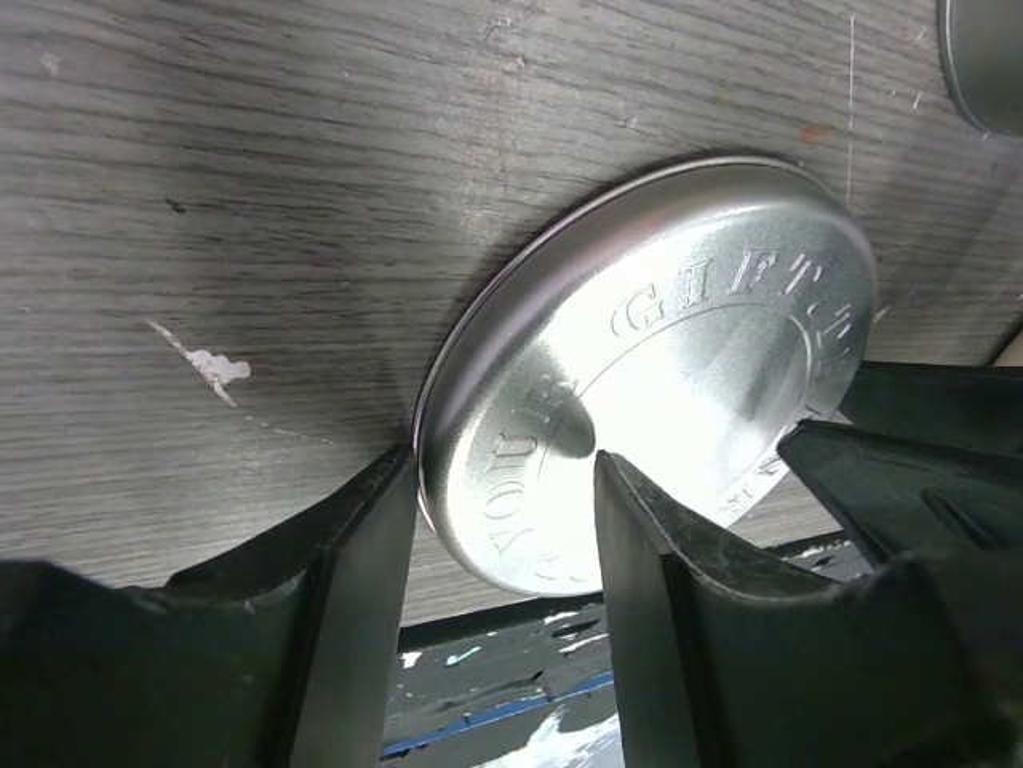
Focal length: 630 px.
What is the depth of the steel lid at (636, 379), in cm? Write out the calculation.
Physical size ~ 12.2 cm
Opposite edges: (440, 536), (846, 212)
Apparent size = sqrt((846 - 440)**2 + (536 - 212)**2) = 519 px
Depth = focal length * physical size / apparent size = 630 * 12.2 / 519 = 14.8 cm
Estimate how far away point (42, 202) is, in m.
0.089
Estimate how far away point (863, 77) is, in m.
0.136
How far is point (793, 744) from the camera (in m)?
0.054
